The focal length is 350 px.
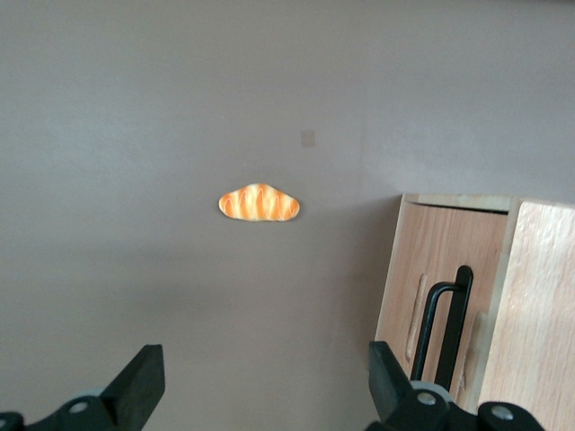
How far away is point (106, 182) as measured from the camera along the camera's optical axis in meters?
0.610

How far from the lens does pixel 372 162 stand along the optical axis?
1.997 ft

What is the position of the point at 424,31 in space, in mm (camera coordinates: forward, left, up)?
(588, -228, 321)

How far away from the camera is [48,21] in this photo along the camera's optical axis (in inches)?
23.11

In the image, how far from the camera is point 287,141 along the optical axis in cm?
60.5

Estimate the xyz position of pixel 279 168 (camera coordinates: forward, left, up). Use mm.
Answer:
(609, 18, 91)

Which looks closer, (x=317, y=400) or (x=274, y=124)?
(x=274, y=124)

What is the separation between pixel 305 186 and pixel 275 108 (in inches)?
5.68

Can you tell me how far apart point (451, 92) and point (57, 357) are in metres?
0.850

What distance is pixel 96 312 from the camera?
628 mm

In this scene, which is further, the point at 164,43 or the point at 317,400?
the point at 317,400

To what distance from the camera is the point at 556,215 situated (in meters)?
0.286

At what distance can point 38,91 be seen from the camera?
0.597m

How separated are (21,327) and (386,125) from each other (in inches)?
29.48

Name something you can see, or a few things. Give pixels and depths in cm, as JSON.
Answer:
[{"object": "roll", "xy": [259, 204], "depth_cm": 57.9}, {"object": "long black handle", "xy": [452, 319], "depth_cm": 36.7}]

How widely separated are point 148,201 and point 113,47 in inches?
10.59

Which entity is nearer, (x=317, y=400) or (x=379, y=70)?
(x=379, y=70)

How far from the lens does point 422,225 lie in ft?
1.647
